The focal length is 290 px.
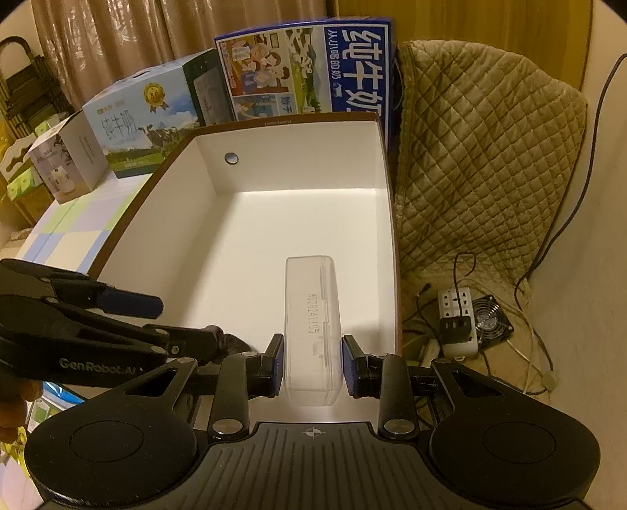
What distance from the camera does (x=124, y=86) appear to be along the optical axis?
36.2cm

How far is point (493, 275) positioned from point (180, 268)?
26.96 inches

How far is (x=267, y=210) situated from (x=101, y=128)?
1.389 ft

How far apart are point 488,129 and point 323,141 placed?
1.044 feet

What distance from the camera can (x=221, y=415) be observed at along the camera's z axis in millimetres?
61

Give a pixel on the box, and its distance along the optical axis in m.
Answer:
(251,125), 0.331 m

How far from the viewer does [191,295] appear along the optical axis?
31.8cm

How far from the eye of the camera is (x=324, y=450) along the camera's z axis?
2.01 inches

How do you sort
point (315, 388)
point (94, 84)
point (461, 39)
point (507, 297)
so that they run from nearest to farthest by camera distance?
point (315, 388)
point (461, 39)
point (507, 297)
point (94, 84)

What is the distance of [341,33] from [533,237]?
0.575m

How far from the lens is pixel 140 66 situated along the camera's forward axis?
1.073 meters

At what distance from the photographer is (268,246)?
0.351m

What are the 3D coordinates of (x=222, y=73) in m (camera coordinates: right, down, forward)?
(-0.173, -0.380, 0.449)

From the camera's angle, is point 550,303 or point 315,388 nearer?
point 315,388

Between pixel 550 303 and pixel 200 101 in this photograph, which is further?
pixel 550 303

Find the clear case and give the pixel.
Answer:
[311,334]

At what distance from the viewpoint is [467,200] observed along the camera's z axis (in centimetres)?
52.5

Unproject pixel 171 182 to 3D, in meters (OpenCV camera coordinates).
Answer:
(-0.168, -0.106, 0.310)

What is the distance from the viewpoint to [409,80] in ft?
1.198
